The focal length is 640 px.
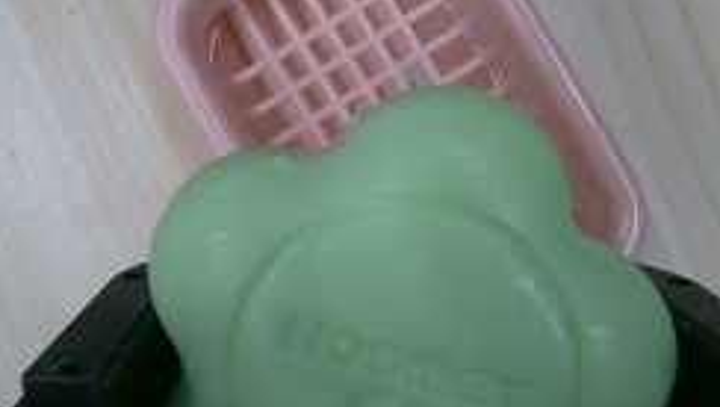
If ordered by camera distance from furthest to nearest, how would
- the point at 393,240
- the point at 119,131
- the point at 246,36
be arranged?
1. the point at 119,131
2. the point at 246,36
3. the point at 393,240

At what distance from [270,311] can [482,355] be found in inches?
0.92

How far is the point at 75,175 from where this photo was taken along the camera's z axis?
0.186 m

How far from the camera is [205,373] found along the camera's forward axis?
7.2 cm

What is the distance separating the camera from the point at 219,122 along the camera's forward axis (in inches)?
6.12

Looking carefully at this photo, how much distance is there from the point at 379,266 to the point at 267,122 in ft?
0.341

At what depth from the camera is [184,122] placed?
189mm

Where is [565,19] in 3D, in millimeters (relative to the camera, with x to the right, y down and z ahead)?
(60, -54, 195)

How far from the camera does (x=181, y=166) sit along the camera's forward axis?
0.615 feet

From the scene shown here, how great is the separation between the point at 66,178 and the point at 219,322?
137 mm

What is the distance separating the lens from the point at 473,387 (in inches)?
2.69

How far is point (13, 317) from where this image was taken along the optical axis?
7.18 inches

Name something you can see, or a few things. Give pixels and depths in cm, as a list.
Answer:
- pink soap dish (402, 36): 17.6 cm
- green soap (402, 352): 6.8 cm

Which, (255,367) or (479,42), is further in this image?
(479,42)

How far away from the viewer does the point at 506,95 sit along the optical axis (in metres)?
0.178

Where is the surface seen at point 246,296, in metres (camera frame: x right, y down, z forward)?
(-0.013, 0.010, 0.070)

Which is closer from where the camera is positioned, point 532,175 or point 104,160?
point 532,175
